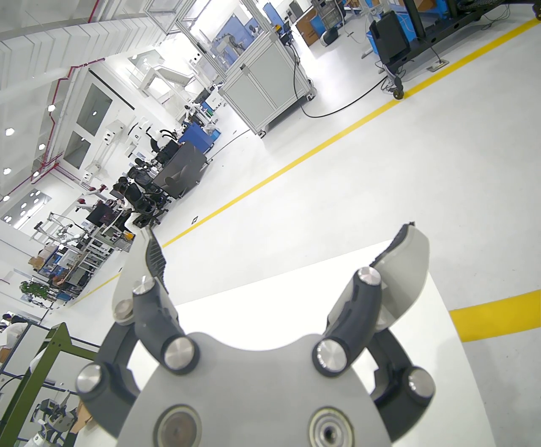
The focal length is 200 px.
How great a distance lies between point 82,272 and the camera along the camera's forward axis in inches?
130.70

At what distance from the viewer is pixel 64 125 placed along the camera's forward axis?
15.277ft

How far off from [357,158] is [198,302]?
1.321 m

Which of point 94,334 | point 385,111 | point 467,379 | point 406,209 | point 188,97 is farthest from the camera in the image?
point 188,97

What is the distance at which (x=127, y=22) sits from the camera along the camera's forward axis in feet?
13.048

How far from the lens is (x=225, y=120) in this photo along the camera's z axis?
4438 mm

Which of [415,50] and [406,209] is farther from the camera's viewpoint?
[415,50]

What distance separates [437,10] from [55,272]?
5937 millimetres

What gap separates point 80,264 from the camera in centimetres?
329.0

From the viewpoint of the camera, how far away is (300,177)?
1.672m

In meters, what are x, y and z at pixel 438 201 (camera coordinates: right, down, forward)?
(0.752, -0.052, 0.838)

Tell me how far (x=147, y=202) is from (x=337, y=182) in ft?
8.950

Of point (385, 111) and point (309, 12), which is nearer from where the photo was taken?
point (385, 111)

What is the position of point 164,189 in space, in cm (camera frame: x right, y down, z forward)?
(-147.3, -35.0, 282.4)

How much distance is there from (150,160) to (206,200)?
118.1cm

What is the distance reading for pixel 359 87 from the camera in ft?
6.417

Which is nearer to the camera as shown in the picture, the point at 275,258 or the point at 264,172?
the point at 275,258

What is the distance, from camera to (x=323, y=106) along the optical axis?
225.7 cm

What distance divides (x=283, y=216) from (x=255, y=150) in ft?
4.860

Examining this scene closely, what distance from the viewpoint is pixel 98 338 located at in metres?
1.932

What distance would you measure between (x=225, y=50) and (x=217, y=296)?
95.85 inches

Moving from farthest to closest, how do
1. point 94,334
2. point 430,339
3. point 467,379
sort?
1. point 94,334
2. point 430,339
3. point 467,379

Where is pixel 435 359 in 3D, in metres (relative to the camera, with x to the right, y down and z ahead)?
(0.169, 0.146, 0.182)
